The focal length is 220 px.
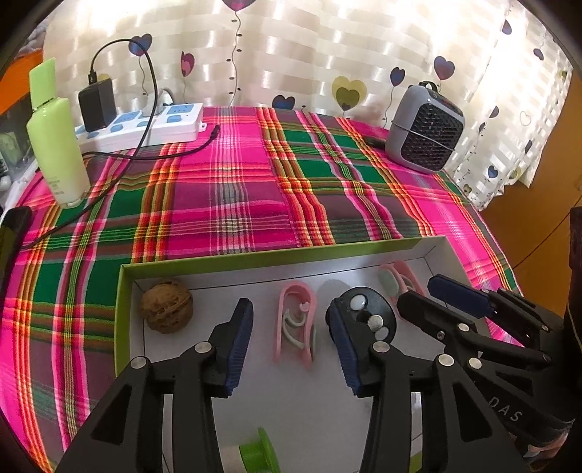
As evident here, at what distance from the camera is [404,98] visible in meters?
0.230

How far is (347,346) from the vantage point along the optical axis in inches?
3.22

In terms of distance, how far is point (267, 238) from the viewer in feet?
0.554

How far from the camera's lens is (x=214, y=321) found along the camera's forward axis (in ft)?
0.405

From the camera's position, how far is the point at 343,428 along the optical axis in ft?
0.327

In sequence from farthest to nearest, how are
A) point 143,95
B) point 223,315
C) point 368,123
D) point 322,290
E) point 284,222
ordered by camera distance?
point 368,123 > point 143,95 > point 284,222 > point 322,290 > point 223,315

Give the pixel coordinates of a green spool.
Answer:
[255, 451]

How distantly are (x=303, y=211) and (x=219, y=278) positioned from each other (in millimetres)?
96

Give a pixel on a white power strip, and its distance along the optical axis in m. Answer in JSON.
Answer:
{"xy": [161, 131], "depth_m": 0.204}

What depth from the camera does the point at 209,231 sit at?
0.527 ft

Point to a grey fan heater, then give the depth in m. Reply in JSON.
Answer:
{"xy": [426, 127], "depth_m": 0.239}

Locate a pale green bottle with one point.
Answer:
(55,135)

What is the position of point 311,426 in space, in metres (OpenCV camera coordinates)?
(0.012, 0.103, 0.099)

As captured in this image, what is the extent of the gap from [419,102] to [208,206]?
0.289 m

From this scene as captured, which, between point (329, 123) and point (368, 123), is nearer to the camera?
point (329, 123)

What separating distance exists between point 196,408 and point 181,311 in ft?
0.209

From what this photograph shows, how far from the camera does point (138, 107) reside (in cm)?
29.0

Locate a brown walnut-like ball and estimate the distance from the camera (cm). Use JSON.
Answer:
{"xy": [166, 306], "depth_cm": 9.9}

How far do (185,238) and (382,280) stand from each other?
0.498ft

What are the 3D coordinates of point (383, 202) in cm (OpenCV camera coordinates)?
(10.2, -4.9, 23.0)

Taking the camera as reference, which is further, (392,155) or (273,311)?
(392,155)

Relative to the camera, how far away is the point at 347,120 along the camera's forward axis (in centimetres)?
36.6
